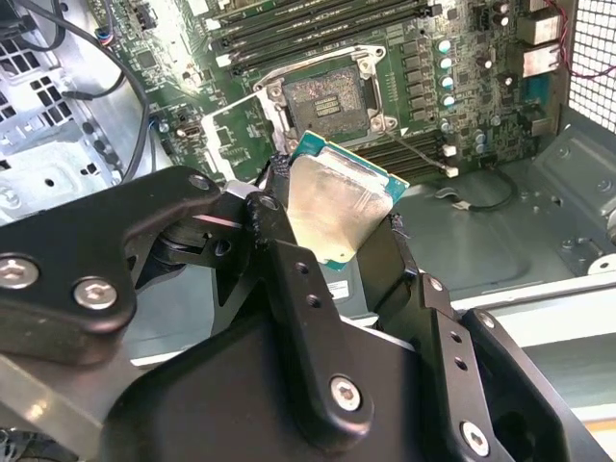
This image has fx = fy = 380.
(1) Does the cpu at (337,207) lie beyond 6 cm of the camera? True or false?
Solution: True.
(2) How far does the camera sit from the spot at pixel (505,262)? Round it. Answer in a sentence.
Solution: The camera is 24 cm from the spot at pixel (505,262).
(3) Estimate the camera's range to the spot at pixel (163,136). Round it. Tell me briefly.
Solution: 32 cm from the camera.
